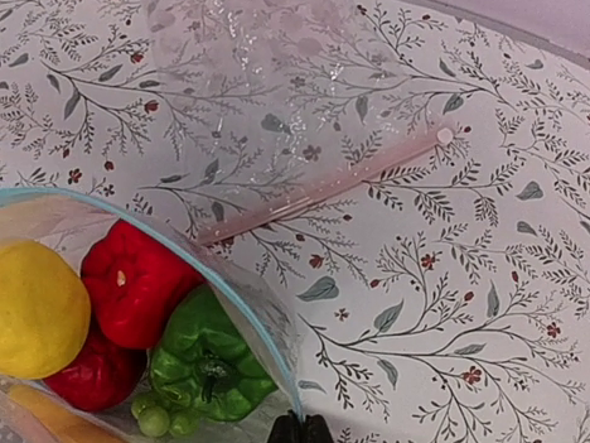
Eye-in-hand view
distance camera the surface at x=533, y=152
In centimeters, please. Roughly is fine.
39

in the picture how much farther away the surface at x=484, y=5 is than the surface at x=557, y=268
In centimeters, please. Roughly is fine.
9

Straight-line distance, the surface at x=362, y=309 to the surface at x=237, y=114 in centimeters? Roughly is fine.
22

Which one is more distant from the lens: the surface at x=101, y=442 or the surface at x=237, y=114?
surface at x=237, y=114

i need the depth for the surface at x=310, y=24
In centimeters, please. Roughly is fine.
44

